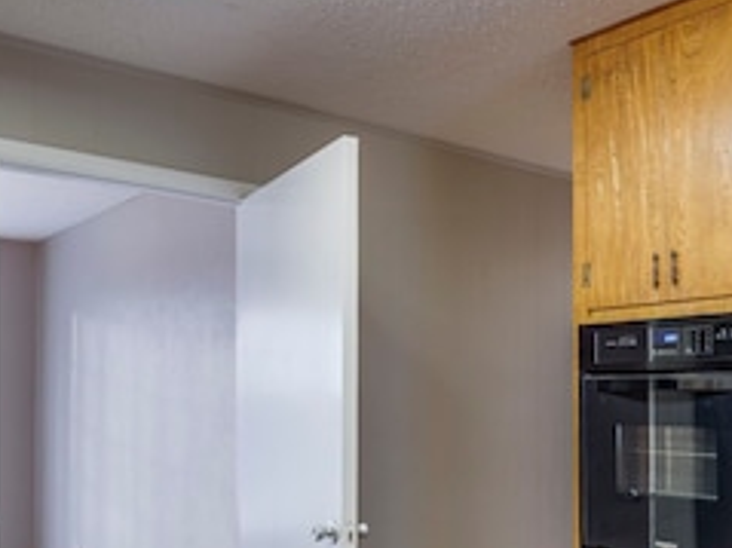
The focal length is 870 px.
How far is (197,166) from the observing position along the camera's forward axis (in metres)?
3.26

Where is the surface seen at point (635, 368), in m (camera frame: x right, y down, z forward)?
(0.80, 0.29, 2.57)

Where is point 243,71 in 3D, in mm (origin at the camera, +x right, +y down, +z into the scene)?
(-427, -677, 3205)

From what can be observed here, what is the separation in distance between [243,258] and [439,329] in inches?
41.6

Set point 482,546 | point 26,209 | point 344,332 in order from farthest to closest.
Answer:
point 26,209
point 482,546
point 344,332

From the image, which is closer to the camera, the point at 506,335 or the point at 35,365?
the point at 506,335

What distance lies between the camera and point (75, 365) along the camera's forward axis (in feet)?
19.3

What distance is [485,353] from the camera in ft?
13.3

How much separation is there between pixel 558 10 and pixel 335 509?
1.59 meters

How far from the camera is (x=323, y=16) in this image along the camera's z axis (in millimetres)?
2754

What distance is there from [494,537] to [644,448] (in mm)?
1624

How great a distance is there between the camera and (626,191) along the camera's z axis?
2700mm

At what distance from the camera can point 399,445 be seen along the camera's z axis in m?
3.67

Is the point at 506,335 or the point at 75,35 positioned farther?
the point at 506,335

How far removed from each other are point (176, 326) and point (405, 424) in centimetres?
158

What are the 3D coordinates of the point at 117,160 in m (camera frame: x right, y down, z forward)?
(-0.84, -0.36, 3.05)

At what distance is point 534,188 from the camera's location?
4.37 meters

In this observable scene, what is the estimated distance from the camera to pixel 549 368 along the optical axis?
431 centimetres

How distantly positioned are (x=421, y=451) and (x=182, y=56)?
1841 mm

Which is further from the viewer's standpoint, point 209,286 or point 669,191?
point 209,286

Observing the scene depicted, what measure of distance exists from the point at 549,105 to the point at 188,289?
211cm

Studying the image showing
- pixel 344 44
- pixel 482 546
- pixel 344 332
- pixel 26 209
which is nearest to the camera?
pixel 344 332

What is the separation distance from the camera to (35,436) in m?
6.37
